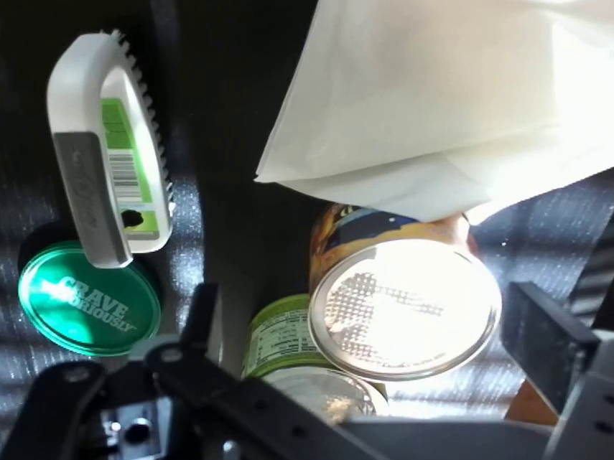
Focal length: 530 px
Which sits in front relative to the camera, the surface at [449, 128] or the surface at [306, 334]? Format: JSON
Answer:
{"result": "surface at [449, 128]"}
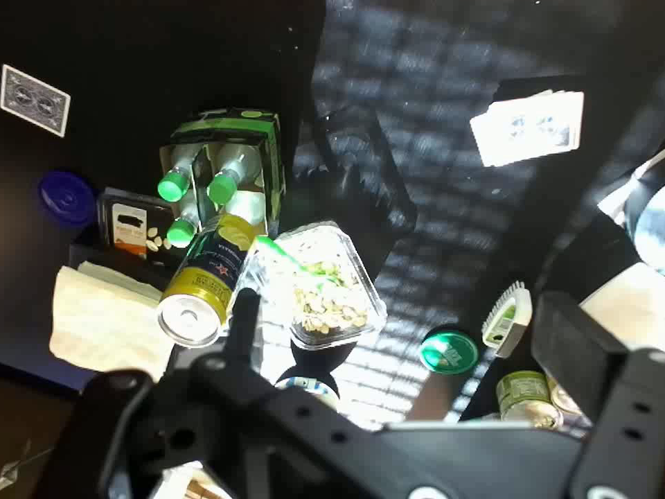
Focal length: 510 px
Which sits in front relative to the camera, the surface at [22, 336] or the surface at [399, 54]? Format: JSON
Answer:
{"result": "surface at [399, 54]"}
